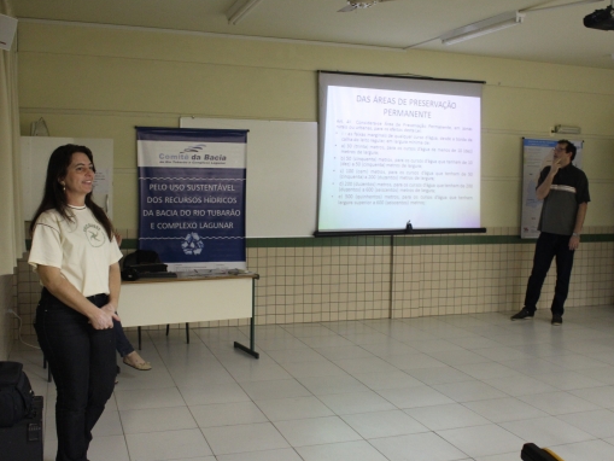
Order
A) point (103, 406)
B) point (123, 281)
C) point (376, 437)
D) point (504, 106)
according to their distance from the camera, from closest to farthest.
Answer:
1. point (103, 406)
2. point (376, 437)
3. point (123, 281)
4. point (504, 106)

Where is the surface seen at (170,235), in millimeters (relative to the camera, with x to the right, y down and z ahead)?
(-1284, 51, 6317)

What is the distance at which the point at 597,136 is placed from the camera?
795cm

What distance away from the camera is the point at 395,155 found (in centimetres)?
694

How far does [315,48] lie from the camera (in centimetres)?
667

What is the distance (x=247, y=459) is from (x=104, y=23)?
4.22 meters

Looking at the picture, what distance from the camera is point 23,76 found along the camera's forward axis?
19.3ft

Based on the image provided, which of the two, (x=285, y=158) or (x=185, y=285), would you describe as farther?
(x=285, y=158)

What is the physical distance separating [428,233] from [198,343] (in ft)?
9.00

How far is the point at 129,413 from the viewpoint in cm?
420

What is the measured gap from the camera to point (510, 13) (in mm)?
5305

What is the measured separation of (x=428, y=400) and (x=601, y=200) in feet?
15.6

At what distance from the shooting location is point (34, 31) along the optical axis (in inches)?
232

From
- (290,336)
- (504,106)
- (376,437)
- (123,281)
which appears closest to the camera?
(376,437)

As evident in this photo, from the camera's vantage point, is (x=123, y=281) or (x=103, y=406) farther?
(x=123, y=281)

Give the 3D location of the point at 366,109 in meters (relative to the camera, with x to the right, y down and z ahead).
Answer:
(0.61, -1.24, 6.82)

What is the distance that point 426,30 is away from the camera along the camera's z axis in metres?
6.10

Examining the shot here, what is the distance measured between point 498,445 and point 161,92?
431 cm

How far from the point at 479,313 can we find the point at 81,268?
5458mm

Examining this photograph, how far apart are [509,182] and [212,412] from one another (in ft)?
15.6

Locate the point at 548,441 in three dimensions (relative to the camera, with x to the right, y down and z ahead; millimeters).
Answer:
(1389, 1212, 3818)

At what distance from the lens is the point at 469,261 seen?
7441 mm

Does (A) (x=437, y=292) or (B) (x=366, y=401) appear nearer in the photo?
(B) (x=366, y=401)
